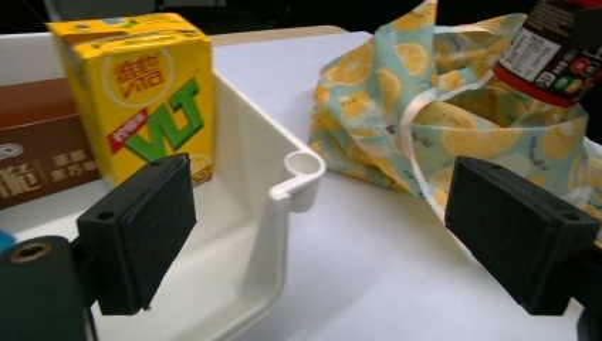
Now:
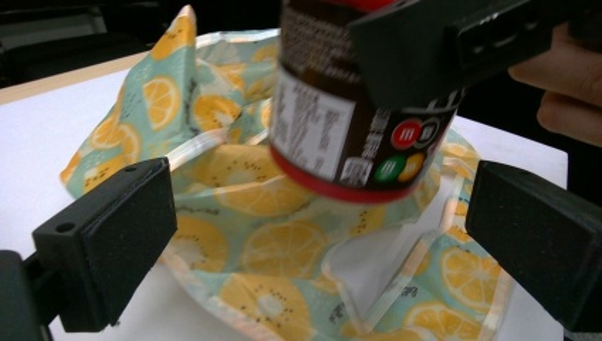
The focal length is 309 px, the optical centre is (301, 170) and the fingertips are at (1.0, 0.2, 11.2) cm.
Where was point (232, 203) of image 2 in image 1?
[446, 140]
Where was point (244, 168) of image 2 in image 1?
[449, 120]
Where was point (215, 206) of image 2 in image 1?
[433, 139]
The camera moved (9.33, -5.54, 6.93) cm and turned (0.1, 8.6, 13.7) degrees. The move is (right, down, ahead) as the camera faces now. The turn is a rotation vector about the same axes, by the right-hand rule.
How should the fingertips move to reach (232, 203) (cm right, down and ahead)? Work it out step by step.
Match in image 1: (446, 140)
Lens distortion: small
Corrected for the turn = (446, 140) rotated by (-0.1, -8.6, -13.7) degrees = (383, 116)
Disparity in x = 383 − 232 = 151 px
Pixels from centre = 383 − 301 = 82 px
Depth = (focal length × move right − pixels from centre × move ahead) / disparity = (309 × 9.33 − 82 × 6.93) / 151 = (2882.97 − 568.26) / 151 = 2314.71 / 151 = 15.3 cm
Right of the camera = (x − centre x) × depth / focal length = (232 − 301) × 15.3 / 309 = -3.4 cm
Down from the camera = (y − centre y) × depth / focal length = (203 − 170) × 15.3 / 309 = 1.6 cm
Offset = (right, down, depth) − fingertips = (-3.4, 1.6, 15.3) − (1.0, 0.2, 11.2) = (-4.4, 1.4, 4.1) cm
Between the fingers? no
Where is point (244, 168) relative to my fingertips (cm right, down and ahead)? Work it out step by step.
Match in image 1: (449, 120)
Lens distortion: small
Corrected for the turn = (449, 120) rotated by (-0.1, -8.6, -13.7) degrees = (381, 97)
Disparity in x = 381 − 244 = 137 px
Pixels from centre = 381 − 301 = 80 px
Depth = (focal length × move right − pixels from centre × move ahead) / disparity = (309 × 9.33 − 80 × 6.93) / 137 = (2882.97 − 554.4) / 137 = 2328.57 / 137 = 17.0 cm
Right of the camera = (x − centre x) × depth / focal length = (244 − 301) × 17.0 / 309 = -3.1 cm
Down from the camera = (y − centre y) × depth / focal length = (168 − 170) × 17.0 / 309 = -0.1 cm
Offset = (right, down, depth) − fingertips = (-3.1, -0.1, 17.0) − (1.0, 0.2, 11.2) = (-4.1, -0.3, 5.8) cm
Between the fingers? no
